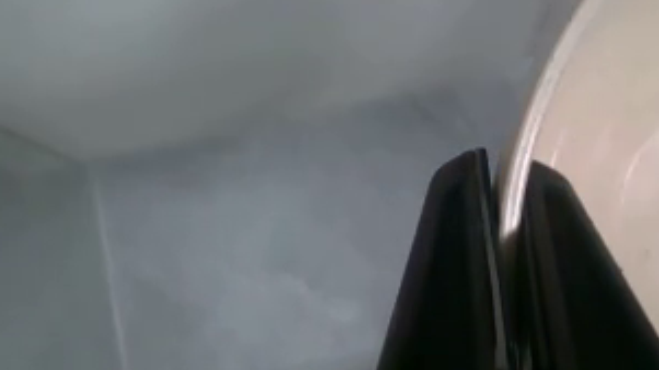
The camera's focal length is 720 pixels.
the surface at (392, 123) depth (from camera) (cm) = 76
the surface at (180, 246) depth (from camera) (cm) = 75
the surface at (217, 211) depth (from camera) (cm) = 76
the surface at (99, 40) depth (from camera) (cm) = 46
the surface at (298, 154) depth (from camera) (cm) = 76
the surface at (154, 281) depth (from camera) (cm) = 75
